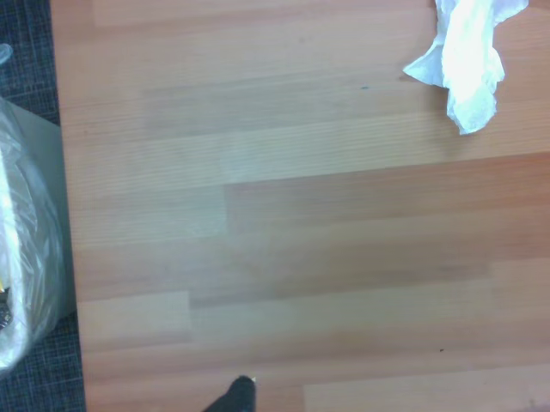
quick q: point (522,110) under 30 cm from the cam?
No.

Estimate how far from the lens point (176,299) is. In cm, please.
43.2

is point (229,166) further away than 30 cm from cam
Yes.

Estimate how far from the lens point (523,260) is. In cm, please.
43.4

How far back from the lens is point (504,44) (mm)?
437

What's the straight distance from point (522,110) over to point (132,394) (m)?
0.401

